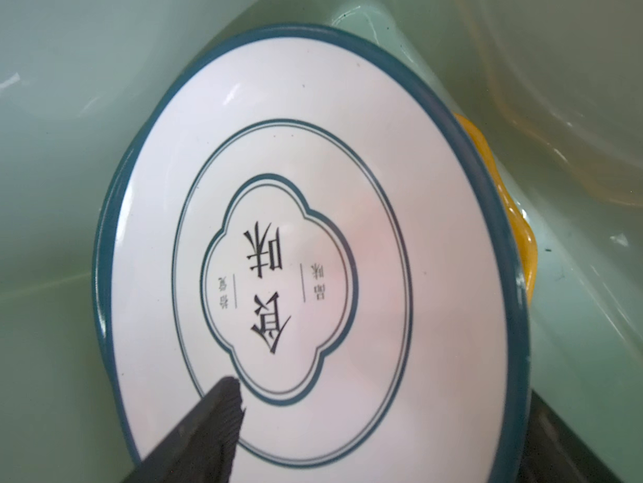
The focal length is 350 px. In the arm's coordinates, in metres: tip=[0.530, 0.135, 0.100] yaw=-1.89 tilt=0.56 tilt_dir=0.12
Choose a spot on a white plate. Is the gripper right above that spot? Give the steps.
White plate: pixel (302, 179)
Spot straight below the gripper: (371, 379)
Offset right in the image ≈ -0.028 m
Offset up in the image ≈ 0.056 m
Image right, in the arm's axes = (cos(yaw), sin(yaw)) = (cos(-1.89), sin(-1.89)) = (-0.314, -0.949)
Image up, in the arm's axes = (-sin(yaw), cos(yaw)) = (0.949, -0.314)
Move = offset right × image right + offset up × image up = -0.028 × (-0.314, -0.949) + 0.056 × (0.949, -0.314) = (0.062, 0.009) m
Target = tip + move = (0.530, 0.135) + (0.062, 0.009) = (0.592, 0.144) m
Distance to move = √(0.062² + 0.009²) = 0.063 m
Lined up (within 0.02 m)? 0.063 ≥ 0.02, so no
